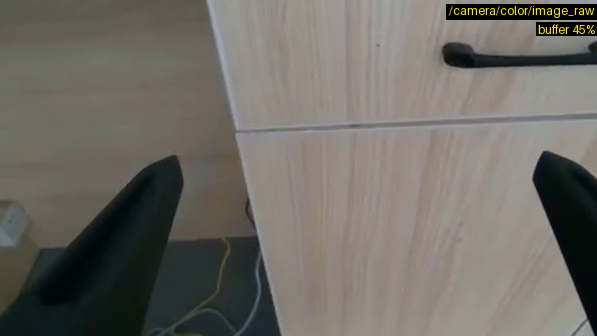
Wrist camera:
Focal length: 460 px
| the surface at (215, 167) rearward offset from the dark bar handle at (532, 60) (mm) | 801 |
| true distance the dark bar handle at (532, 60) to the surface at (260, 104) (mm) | 201 |
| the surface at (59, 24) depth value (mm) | 850 |
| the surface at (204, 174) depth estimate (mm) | 1136 |
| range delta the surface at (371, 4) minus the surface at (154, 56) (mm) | -602 |
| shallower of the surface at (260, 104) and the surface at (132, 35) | surface at (260, 104) |
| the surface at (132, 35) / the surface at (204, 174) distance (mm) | 382 |
